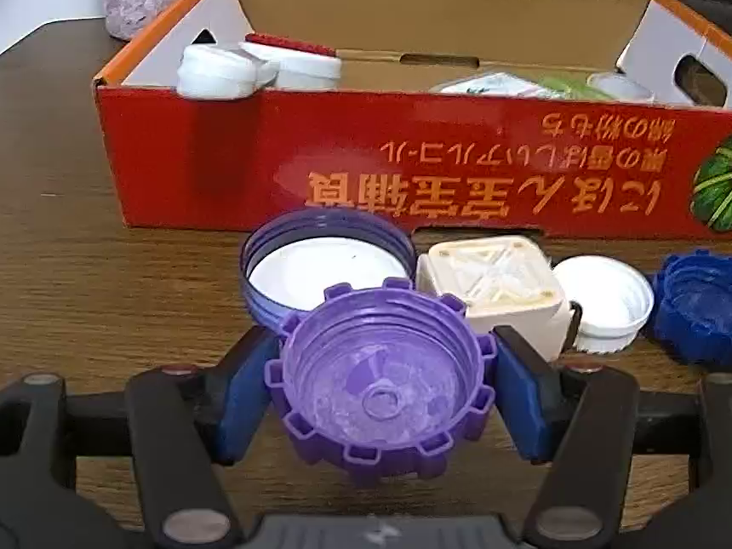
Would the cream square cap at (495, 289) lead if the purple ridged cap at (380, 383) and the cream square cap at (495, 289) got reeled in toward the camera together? no
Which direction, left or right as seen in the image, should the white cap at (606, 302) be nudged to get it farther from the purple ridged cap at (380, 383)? right
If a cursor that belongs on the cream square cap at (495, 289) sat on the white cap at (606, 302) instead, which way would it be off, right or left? right
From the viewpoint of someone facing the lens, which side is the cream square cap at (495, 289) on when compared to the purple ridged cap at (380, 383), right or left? left
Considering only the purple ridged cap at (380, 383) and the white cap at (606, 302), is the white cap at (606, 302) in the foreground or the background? the background
